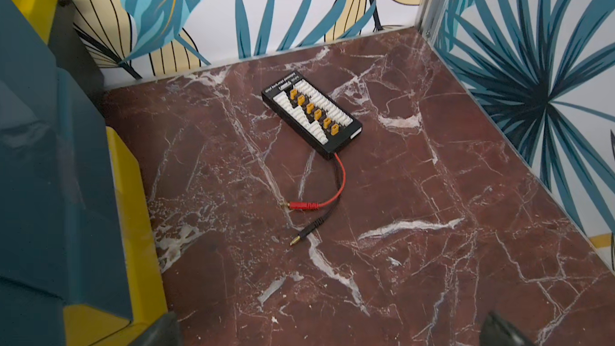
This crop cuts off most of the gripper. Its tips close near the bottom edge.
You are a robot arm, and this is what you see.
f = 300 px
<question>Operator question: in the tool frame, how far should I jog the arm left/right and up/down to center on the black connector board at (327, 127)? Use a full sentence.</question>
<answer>The alignment correction needed for the black connector board at (327, 127) in the gripper's frame is 0.3 cm to the left and 6.7 cm down.</answer>
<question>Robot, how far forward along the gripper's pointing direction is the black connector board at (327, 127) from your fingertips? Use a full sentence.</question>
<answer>Ignoring sideways offset, the black connector board at (327, 127) is ahead of the fingertips along the gripper's axis by 32.4 cm.</answer>
